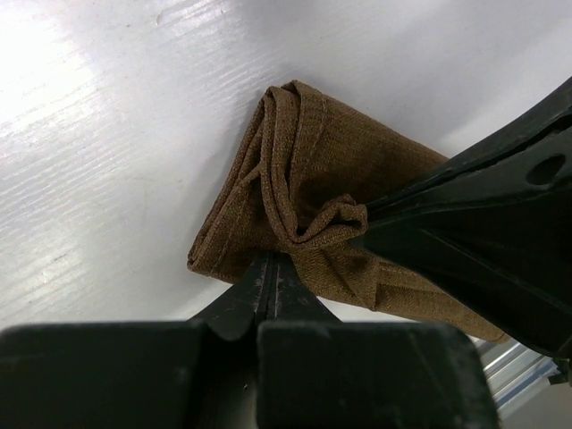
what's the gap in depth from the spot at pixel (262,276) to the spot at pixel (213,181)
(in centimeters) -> 3.2
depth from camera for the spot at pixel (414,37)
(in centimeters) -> 15.3
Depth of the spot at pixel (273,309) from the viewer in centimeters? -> 8.5
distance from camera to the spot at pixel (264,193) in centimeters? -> 13.0
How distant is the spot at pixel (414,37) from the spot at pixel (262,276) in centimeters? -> 12.4
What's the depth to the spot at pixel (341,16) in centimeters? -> 13.8
